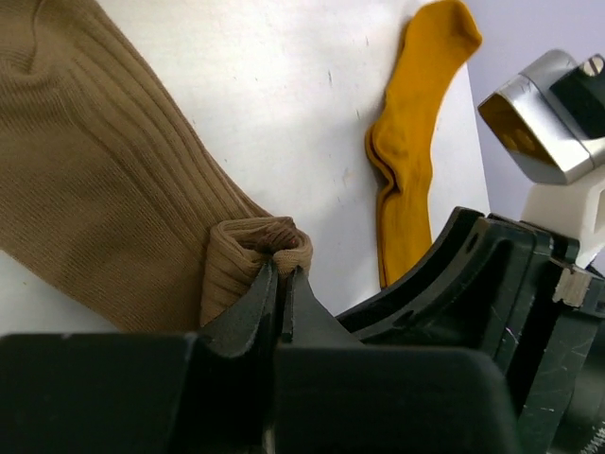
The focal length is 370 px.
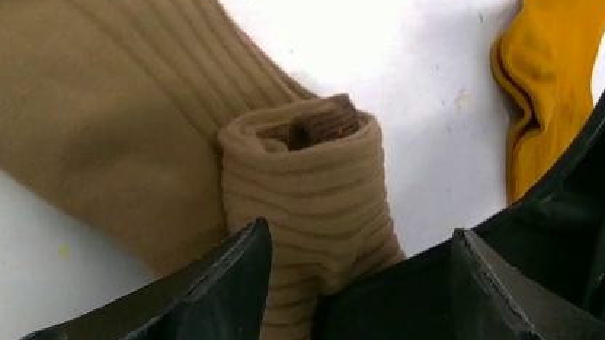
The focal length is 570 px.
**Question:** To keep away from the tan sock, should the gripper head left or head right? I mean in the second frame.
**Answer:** Right.

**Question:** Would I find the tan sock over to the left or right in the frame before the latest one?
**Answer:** Left.

